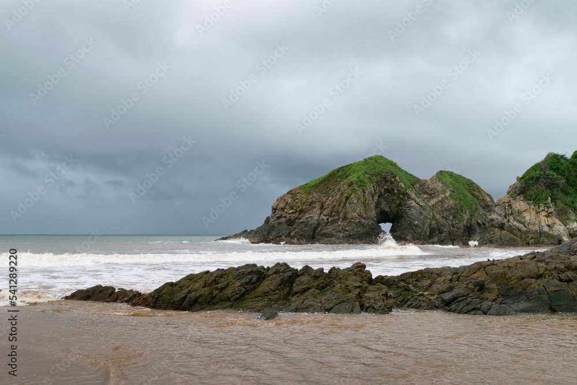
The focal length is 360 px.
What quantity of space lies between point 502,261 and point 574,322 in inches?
177

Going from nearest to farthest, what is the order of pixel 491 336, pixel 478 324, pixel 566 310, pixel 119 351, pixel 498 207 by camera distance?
pixel 119 351, pixel 491 336, pixel 478 324, pixel 566 310, pixel 498 207

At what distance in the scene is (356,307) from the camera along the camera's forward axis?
1040cm

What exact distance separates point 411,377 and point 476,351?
6.96 ft

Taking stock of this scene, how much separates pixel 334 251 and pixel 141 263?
20.2m

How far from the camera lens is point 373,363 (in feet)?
18.4

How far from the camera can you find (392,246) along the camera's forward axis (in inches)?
1683

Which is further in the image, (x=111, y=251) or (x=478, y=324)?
(x=111, y=251)

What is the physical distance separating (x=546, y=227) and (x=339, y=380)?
60.1m

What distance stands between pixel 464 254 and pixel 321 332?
31409mm

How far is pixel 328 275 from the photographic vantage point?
13.0 m

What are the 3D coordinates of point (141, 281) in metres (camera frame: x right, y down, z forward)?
(-6.32, 3.81, 15.51)

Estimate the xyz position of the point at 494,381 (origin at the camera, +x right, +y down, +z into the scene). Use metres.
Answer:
(2.77, 2.55, 4.88)

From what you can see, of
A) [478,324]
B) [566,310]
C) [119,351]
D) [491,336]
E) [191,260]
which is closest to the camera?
[119,351]

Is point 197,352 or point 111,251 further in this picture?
point 111,251

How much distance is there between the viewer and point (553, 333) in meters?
7.91

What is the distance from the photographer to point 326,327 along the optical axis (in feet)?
27.5

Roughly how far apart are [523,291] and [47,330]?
1312 centimetres

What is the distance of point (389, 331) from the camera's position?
26.1ft

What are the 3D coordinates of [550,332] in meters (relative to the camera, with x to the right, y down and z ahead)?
(5.77, 3.09, 7.96)

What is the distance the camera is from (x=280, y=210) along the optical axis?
2778 inches

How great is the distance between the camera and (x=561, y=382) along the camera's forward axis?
4.85 m

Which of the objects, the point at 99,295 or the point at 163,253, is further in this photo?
the point at 163,253
